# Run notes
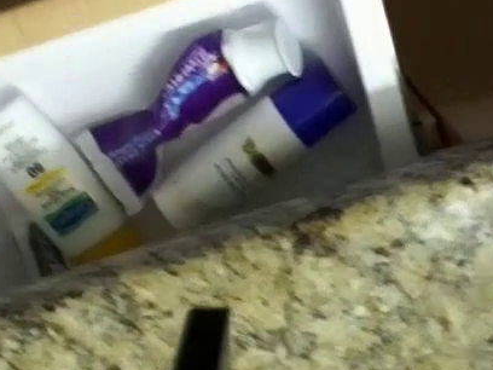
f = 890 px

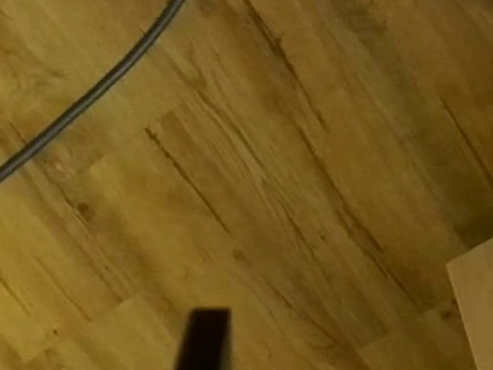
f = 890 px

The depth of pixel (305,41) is 96.4 cm.
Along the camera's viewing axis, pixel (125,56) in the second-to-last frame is 47.7 cm out.
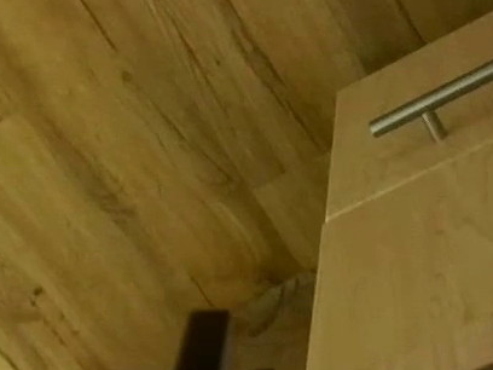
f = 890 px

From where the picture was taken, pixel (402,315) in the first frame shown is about 41.4 cm away.
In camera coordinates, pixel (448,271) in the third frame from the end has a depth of 40.6 cm.
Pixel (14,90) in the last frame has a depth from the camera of 100.2 cm.
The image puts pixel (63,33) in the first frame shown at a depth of 41.0 cm.
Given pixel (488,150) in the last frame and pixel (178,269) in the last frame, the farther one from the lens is pixel (178,269) in the last frame.
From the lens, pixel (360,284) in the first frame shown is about 40.8 cm away.
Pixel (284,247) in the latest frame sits 104.0 cm from the camera.
